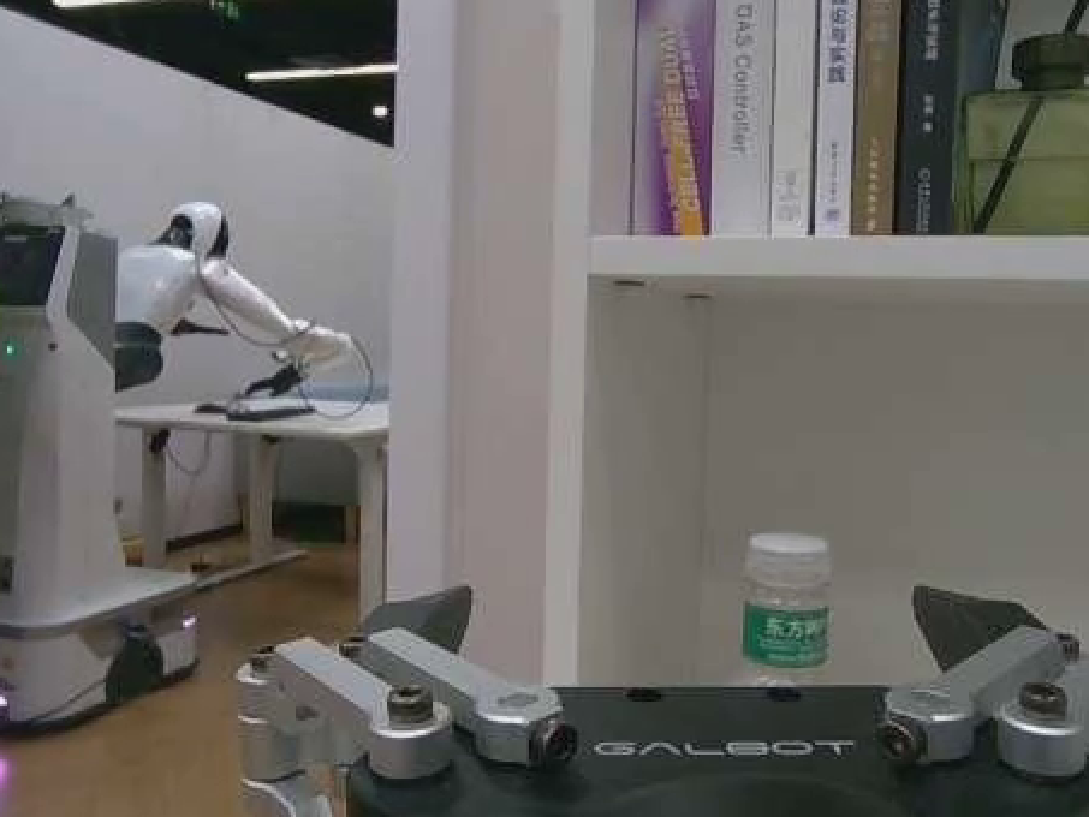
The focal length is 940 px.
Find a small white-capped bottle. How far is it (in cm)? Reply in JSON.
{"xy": [784, 604], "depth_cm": 43.5}
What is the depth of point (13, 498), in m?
2.290
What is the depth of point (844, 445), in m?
0.636
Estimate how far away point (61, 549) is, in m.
2.304
